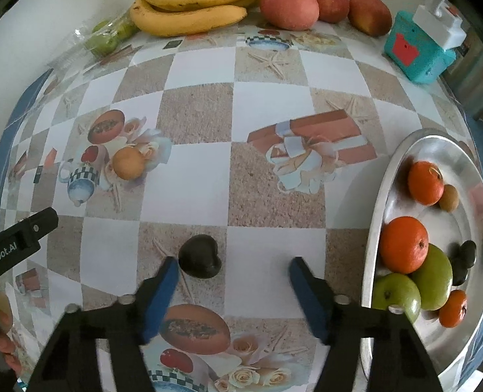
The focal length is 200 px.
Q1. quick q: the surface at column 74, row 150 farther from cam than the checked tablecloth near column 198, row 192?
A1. Yep

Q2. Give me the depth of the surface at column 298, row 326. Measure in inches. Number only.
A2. 4.3

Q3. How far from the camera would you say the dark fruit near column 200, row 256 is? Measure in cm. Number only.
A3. 10.6

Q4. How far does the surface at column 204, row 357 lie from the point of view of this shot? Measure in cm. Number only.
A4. 10.5

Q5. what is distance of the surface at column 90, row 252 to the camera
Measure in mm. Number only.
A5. 129

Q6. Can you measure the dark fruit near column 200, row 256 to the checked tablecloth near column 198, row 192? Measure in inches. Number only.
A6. 1.8

